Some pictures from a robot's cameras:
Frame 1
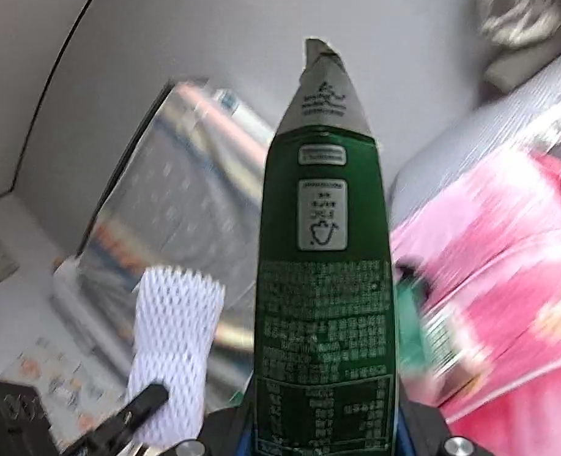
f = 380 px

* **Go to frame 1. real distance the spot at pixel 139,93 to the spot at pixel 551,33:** 2.39 metres
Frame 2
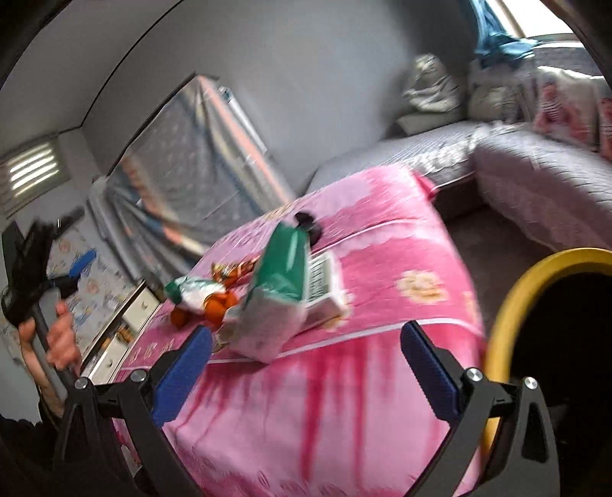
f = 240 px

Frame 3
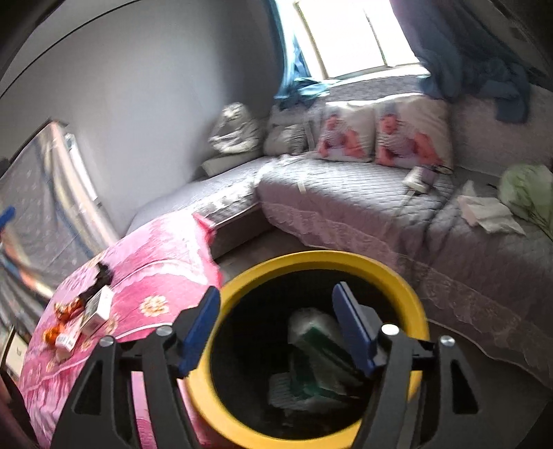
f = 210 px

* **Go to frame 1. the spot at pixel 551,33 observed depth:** 1.25 metres
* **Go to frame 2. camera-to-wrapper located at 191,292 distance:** 0.35 metres
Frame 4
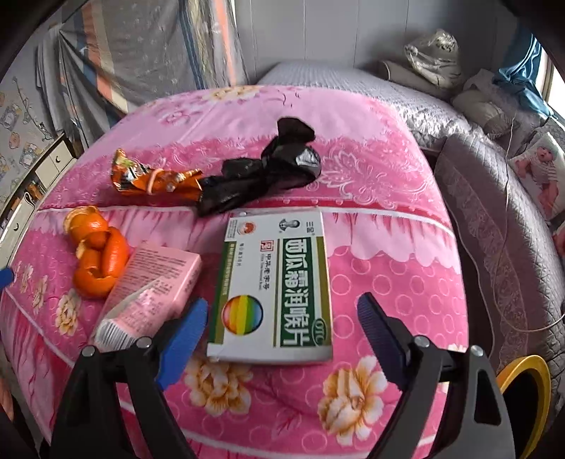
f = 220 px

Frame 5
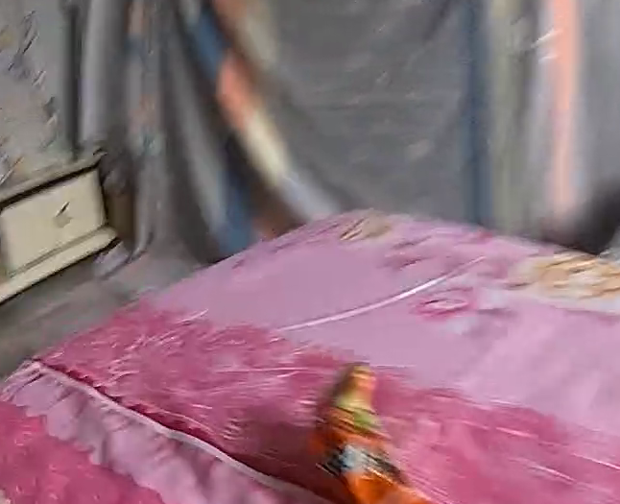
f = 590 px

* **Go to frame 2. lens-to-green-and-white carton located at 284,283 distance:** 0.20 metres
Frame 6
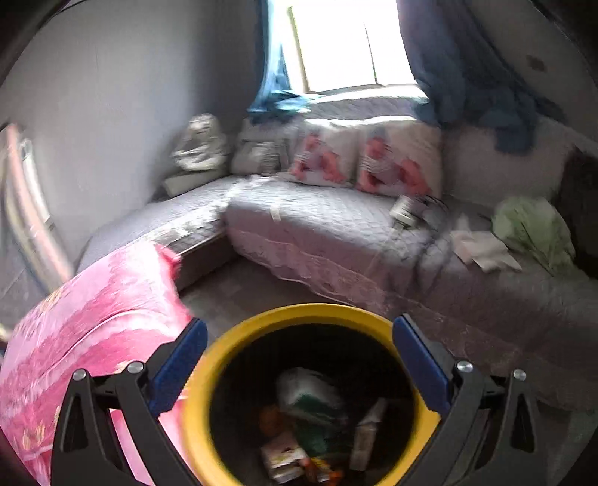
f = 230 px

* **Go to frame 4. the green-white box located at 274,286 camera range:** 0.11 metres
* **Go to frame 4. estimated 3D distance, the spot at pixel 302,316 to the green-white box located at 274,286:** 0.02 metres
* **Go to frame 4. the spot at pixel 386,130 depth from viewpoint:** 0.26 metres
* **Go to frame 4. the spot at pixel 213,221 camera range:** 0.18 metres
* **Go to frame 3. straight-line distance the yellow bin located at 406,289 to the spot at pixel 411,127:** 0.80 metres
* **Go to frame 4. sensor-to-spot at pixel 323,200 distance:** 0.18 metres
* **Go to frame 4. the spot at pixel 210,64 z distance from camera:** 0.91 metres
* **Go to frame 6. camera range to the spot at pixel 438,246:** 0.52 metres
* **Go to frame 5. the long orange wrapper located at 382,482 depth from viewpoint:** 0.26 metres
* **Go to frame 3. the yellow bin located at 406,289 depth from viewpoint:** 0.20 metres
